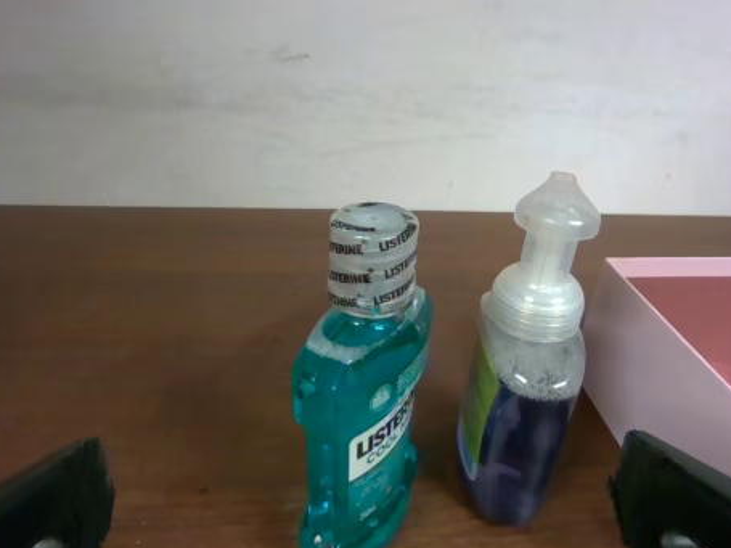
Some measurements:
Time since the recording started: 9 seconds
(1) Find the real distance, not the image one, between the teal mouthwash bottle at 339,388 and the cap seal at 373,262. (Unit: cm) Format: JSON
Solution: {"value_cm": 4.5}
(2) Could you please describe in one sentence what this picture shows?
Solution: A teal Listerine bottle and a clear pump bottle of dark liquid stand on a brown surface beside a pink open box, with dark gripper fingertips at the lower edges.
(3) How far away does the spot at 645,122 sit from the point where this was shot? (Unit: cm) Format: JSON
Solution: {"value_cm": 59.9}
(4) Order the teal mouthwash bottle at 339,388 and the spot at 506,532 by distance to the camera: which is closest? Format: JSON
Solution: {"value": "teal mouthwash bottle at 339,388"}
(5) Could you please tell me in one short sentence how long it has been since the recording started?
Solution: It has been 9 seconds since the recording started.
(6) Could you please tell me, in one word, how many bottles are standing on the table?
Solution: Two
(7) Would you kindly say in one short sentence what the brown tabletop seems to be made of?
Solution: The tabletop seems to be made of wood.
